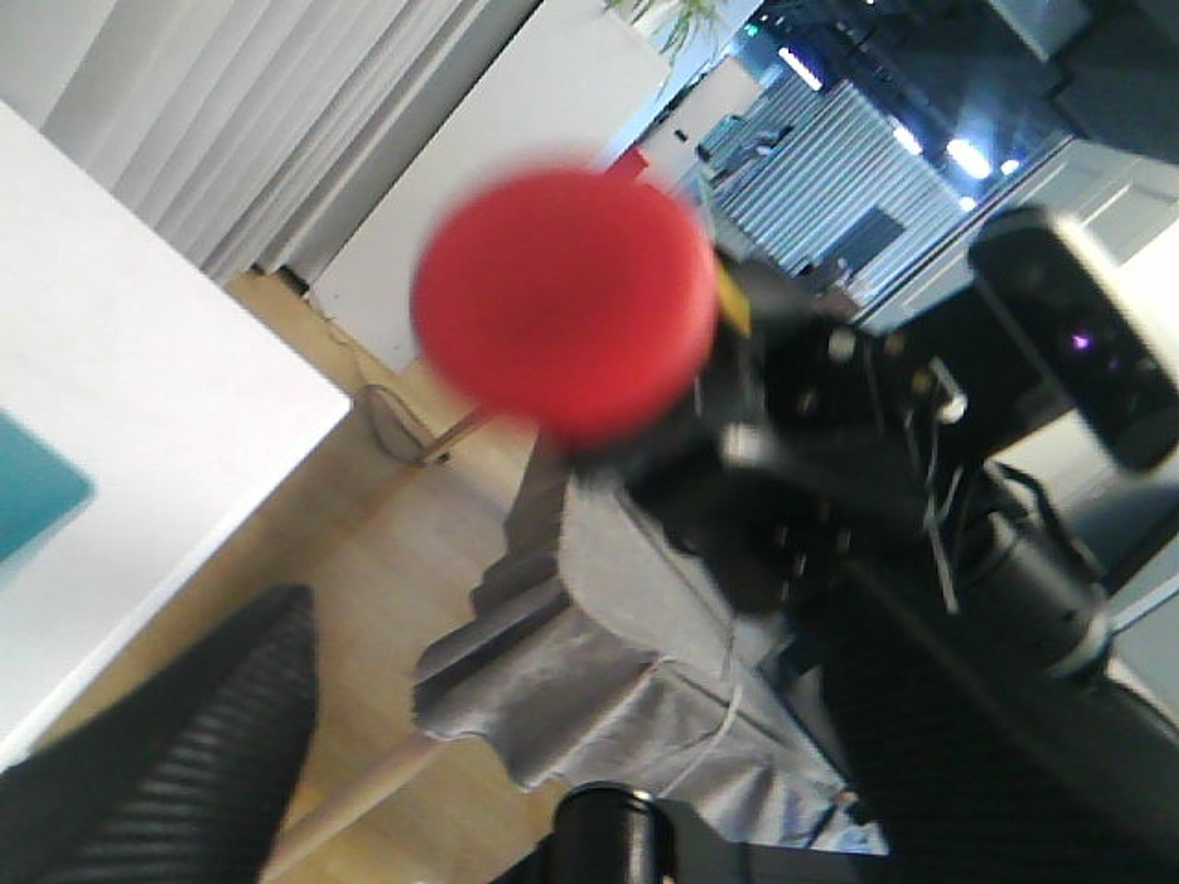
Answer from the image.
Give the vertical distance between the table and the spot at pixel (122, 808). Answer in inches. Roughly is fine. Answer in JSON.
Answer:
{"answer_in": 16}
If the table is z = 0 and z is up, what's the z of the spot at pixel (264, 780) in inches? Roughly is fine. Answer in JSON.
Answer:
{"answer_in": 15}
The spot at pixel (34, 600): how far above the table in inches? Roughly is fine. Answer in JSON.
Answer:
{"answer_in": 0}
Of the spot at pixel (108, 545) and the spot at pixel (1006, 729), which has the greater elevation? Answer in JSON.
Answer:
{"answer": "spot at pixel (1006, 729)"}
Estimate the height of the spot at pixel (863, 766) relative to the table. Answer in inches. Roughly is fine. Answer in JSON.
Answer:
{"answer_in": 17}
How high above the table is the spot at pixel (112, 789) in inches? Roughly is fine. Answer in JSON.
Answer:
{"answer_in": 16}
